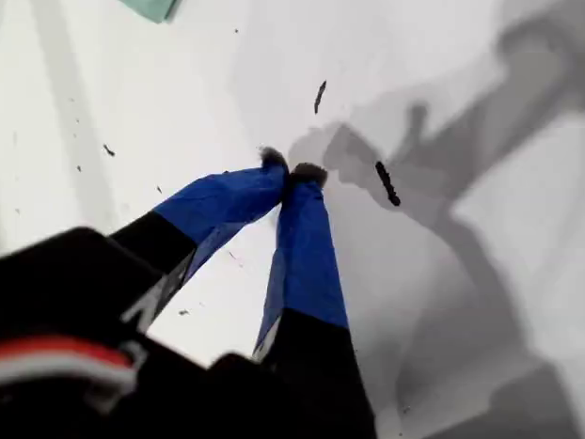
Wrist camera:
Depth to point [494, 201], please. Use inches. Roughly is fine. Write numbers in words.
five inches
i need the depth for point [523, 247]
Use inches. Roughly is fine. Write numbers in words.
five inches
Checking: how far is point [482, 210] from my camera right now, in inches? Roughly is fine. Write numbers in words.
five inches
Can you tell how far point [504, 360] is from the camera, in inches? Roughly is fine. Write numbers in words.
six inches
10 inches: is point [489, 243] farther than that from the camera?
no
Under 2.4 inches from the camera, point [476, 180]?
no
